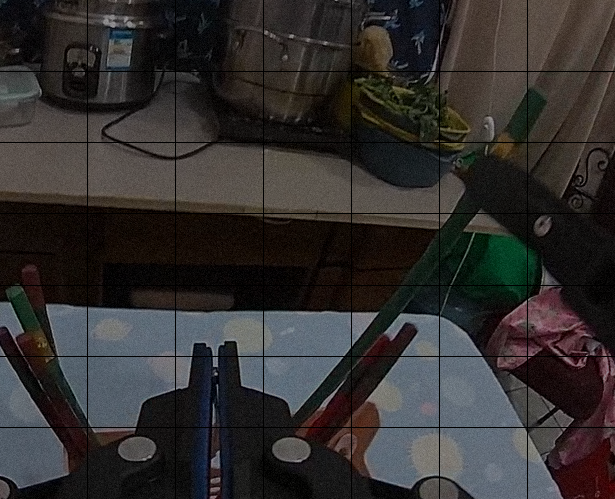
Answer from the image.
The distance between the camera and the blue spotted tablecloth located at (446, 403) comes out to 506 mm.
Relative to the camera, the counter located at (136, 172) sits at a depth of 677 mm.
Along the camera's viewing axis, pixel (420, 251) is 1033 mm out.
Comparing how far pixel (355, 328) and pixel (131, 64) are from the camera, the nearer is pixel (355, 328).
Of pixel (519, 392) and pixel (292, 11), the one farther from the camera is pixel (519, 392).
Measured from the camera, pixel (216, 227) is 804 mm away.
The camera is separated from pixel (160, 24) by 828 mm.
